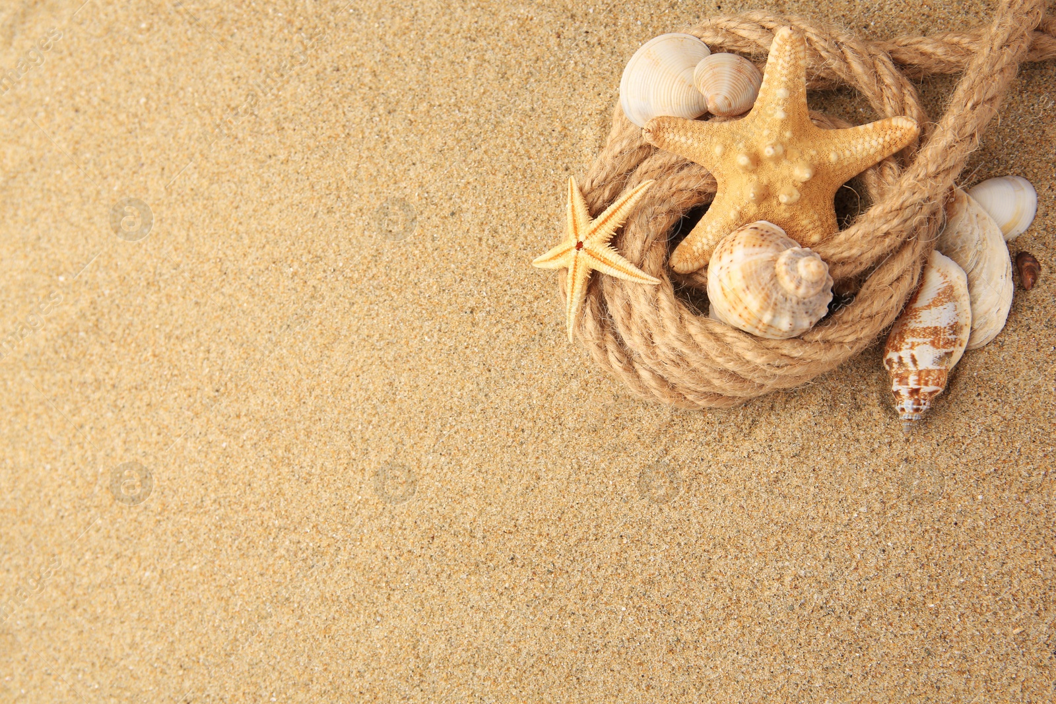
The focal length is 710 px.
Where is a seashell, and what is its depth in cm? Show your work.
Pixel: (928, 338)
Edge pixels: (903, 429), (952, 260)
Apparent span = √((952 − 903)² + (429 − 260)²) = 176 px
Actual span ≈ 6.5 cm
Depth = focal length × actual span ÷ apparent span = 710 × 6.5 ÷ 176 = 26.2 cm
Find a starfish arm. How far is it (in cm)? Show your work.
Pixel: (866, 144)
Edge pixels: (826, 160), (916, 125)
Apparent span = √((916 − 826)² + (160 − 125)²) = 97 px
Actual span ≈ 3.4 cm
Depth = focal length × actual span ÷ apparent span = 710 × 3.4 ÷ 97 = 24.9 cm
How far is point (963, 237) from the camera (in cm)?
27.0
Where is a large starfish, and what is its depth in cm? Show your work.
Pixel: (774, 158)
Edge pixels: (670, 255), (909, 118)
Apparent span = √((909 − 670)² + (255 − 118)²) = 275 px
Actual span ≈ 9.7 cm
Depth = focal length × actual span ÷ apparent span = 710 × 9.7 ÷ 275 = 25.0 cm
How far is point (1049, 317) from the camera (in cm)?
27.9
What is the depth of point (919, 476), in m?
0.286
